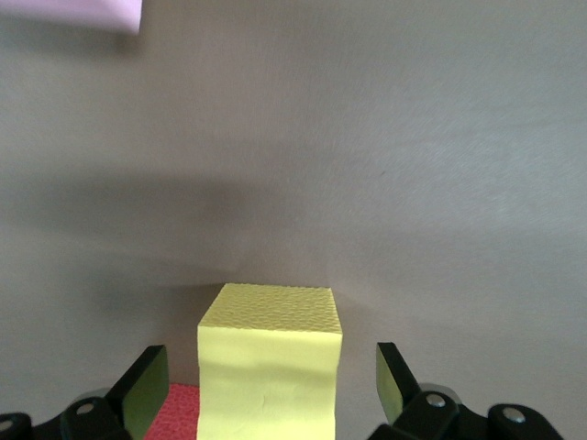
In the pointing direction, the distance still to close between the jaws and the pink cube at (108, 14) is 4.3 centimeters.
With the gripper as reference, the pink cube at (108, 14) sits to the left.
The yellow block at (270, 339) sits 2.6 centimeters from the gripper's fingertips.
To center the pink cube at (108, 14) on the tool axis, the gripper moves 8.8 centimeters to the left and 16.6 centimeters up.
